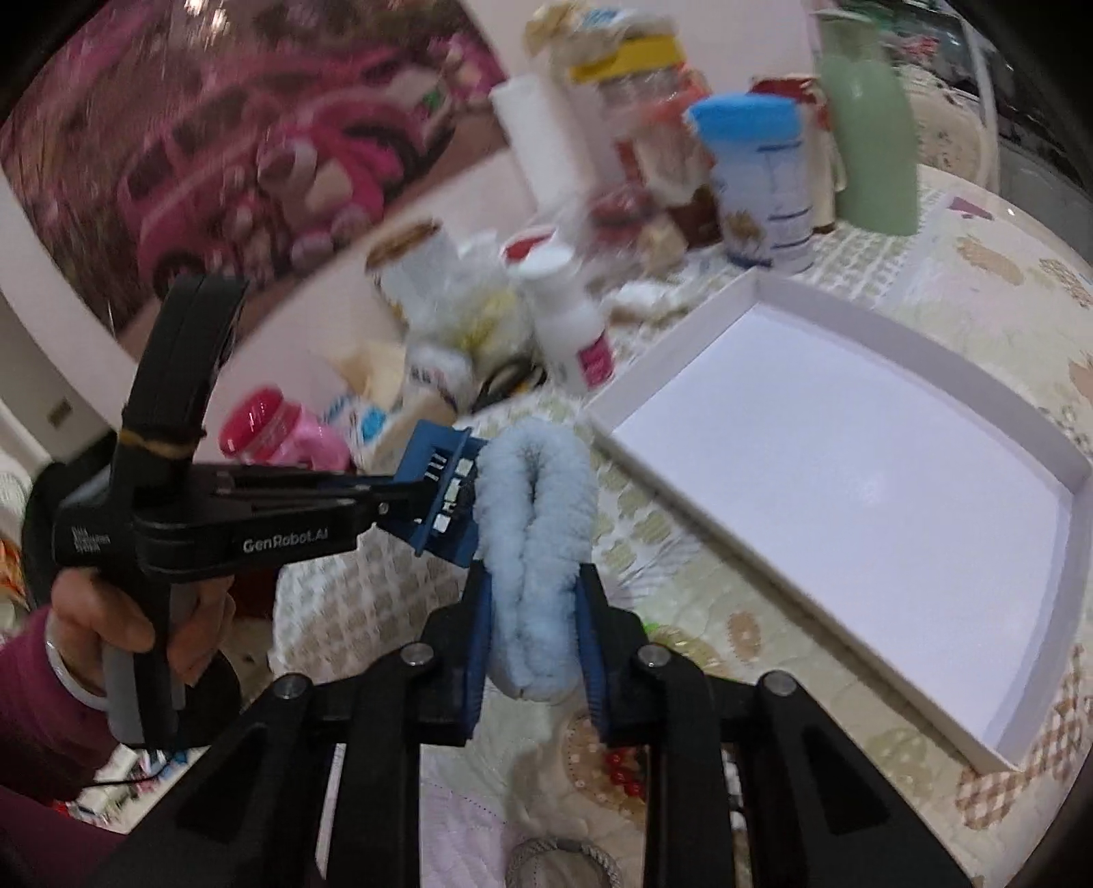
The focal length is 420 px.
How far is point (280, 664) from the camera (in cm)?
26.7
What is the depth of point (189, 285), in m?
0.096
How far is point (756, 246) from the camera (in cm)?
30.9
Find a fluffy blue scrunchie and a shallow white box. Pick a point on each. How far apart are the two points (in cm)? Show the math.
Fluffy blue scrunchie: at (537, 479), depth: about 11.8 cm
Shallow white box: at (794, 454), depth: about 21.3 cm
Gap in the image plane: about 15.8 cm
Depth gap = 21.3 - 11.8 = 9.5 cm
Straight-line distance = sqrt(gap in the image plane^2 + depth gap^2) = sqrt(15.8^2 + 9.5^2) = 18.4 cm
